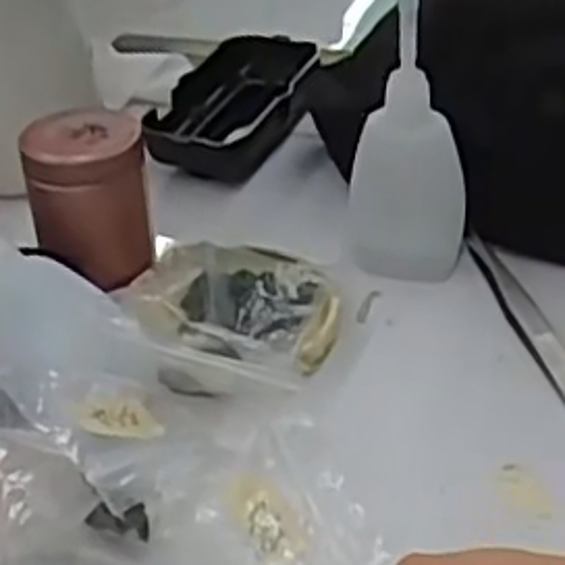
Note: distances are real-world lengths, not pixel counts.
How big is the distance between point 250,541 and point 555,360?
5.15 inches

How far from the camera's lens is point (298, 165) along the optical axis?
1.797 feet

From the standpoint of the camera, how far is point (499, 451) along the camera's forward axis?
377mm

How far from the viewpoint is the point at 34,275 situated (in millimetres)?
408

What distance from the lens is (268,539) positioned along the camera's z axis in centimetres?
34.9

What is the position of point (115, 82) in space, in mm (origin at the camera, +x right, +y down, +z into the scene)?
(-85, -102, 605)

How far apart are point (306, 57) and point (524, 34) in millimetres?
148

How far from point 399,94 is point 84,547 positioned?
197 millimetres

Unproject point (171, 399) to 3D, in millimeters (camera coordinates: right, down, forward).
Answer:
(-36, 38, 384)

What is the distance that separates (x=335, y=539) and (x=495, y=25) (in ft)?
0.743

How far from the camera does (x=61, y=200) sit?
433 mm

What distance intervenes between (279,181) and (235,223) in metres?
0.034

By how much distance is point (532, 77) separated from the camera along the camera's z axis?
1.430 feet

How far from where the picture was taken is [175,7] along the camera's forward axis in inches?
28.69

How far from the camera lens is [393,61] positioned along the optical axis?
0.431 m

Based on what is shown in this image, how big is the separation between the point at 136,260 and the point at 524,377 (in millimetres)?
153

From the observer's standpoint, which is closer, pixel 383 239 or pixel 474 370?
pixel 474 370

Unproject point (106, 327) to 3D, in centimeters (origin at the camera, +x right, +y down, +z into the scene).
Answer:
(-5.7, 1.5, 38.4)

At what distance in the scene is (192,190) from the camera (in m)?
0.530
